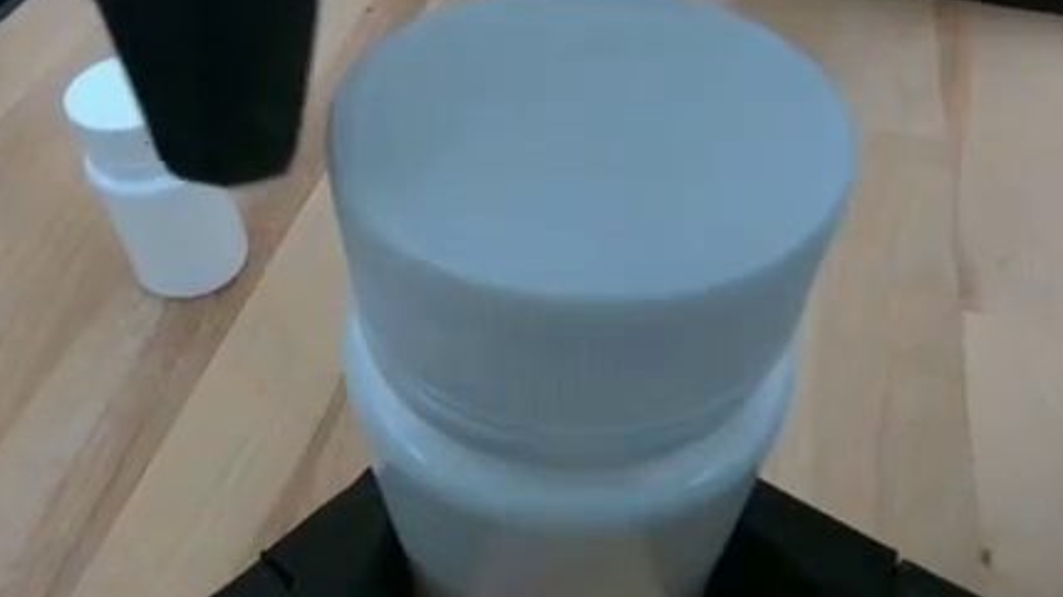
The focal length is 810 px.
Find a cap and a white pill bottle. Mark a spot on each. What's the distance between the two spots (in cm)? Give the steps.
Cap: at (100, 97), depth ≈ 22.4 cm
White pill bottle: at (595, 149), depth ≈ 5.5 cm
Difference in the image plane ≈ 12.6 cm
Depth difference = 22.4 - 5.5 = 16.9 cm
Distance = √(difference in the image plane² + depth difference²) = √(12.6² + 16.9²) = 21.1 cm
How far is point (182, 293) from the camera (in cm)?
27.0
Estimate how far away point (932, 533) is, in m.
0.23
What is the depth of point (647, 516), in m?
0.07
